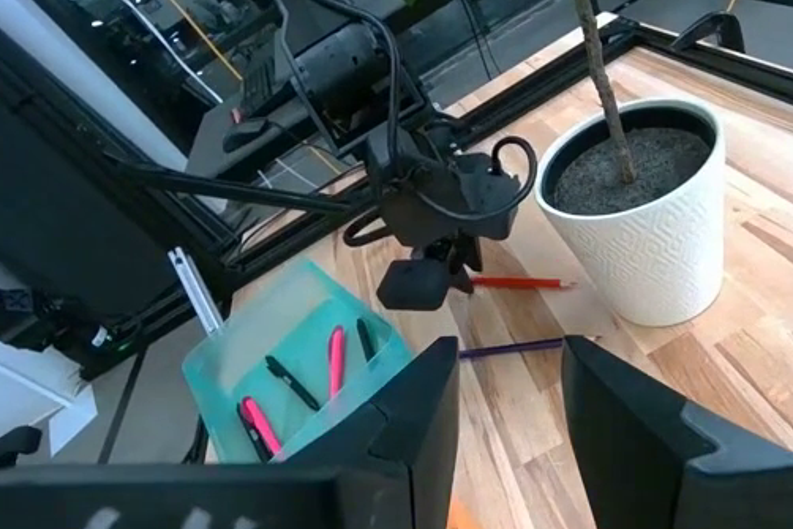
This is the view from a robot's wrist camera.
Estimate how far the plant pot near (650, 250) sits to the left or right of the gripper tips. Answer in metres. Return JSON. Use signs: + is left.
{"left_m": -0.109}
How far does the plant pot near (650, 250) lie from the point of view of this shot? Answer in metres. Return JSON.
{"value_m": 0.337}
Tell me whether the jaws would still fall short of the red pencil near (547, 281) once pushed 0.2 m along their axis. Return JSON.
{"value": true}
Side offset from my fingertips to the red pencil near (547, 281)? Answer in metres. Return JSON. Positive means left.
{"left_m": -0.067}
